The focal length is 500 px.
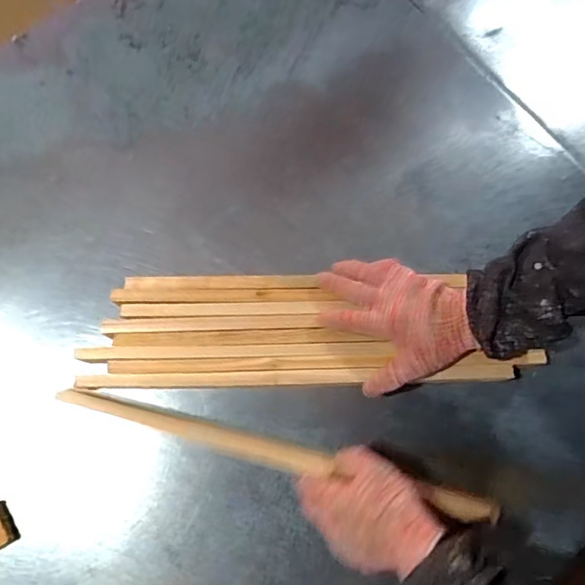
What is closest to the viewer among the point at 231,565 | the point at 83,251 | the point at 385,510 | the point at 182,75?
the point at 385,510

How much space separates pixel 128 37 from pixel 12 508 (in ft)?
2.120

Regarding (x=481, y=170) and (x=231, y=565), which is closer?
(x=231, y=565)

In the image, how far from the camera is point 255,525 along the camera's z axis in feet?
1.876

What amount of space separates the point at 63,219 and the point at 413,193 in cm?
46.8

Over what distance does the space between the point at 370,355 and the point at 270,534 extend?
0.232m

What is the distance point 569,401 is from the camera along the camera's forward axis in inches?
23.80

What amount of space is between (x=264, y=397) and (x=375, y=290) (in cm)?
18.4

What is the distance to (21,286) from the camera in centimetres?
63.6

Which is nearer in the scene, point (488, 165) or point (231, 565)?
point (231, 565)

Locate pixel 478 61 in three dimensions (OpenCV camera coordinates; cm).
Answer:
(28.0, -34.8, 75.4)

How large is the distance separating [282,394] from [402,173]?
1.125 feet

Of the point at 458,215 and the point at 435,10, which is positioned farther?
the point at 435,10

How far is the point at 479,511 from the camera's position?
0.535m

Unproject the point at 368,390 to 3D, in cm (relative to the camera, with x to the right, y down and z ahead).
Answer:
(8.5, 10.9, 55.9)

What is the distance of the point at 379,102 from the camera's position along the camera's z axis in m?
0.714

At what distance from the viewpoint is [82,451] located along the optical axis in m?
0.592

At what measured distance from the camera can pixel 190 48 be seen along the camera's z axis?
0.730m

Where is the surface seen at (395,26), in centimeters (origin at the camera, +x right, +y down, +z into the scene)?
(15.5, -40.1, 75.1)

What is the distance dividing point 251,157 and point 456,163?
28.3cm

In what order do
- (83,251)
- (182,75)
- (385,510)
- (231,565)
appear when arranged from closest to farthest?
(385,510)
(231,565)
(83,251)
(182,75)

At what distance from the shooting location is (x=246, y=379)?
0.563 meters

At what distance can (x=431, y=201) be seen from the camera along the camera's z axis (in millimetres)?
681
